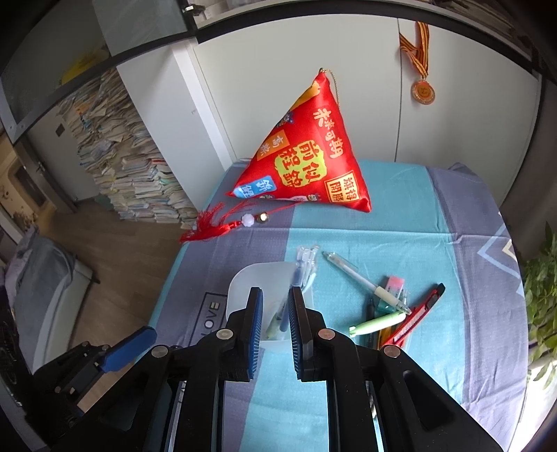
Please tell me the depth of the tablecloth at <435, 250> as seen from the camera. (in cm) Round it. 24 cm
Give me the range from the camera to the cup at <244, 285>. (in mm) 181 mm
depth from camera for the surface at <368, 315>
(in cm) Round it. 22 cm
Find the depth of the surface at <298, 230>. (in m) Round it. 0.31 m
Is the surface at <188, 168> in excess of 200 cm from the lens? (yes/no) No
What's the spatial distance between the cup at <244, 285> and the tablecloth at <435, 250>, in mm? 260 mm
